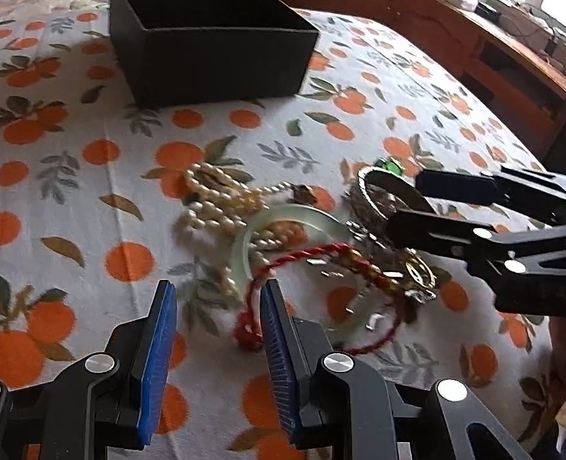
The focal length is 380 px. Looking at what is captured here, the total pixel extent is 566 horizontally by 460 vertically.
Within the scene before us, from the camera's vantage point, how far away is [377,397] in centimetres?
7.2

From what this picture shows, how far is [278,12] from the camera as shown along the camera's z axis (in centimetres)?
26.8

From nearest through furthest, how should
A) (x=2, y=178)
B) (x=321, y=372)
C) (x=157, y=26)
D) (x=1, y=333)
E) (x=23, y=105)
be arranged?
(x=321, y=372)
(x=1, y=333)
(x=2, y=178)
(x=23, y=105)
(x=157, y=26)

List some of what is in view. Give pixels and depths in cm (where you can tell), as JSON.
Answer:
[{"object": "pearl necklace", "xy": [220, 196]}, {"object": "red beaded cord bracelet", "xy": [318, 259]}, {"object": "wooden sideboard", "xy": [435, 24], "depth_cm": 121.9}, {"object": "black open box", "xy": [214, 49], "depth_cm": 21.0}, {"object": "pale green jade bangle", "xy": [297, 230]}]

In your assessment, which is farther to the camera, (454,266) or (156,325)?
(454,266)

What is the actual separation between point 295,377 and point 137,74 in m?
0.201

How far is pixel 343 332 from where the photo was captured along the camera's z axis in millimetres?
167

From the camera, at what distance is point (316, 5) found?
1.677 meters

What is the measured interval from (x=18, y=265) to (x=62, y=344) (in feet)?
0.142

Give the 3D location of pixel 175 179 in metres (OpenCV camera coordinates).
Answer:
(-0.057, -0.027, 0.194)

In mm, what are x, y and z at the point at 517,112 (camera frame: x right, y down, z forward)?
(836, -375, 1092)

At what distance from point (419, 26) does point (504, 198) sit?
1.383 metres

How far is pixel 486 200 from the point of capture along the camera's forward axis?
0.698 ft

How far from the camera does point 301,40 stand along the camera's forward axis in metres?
0.238

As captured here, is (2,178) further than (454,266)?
No

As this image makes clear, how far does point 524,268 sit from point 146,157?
0.192 metres

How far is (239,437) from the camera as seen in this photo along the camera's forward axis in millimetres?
126

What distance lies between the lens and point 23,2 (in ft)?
2.839
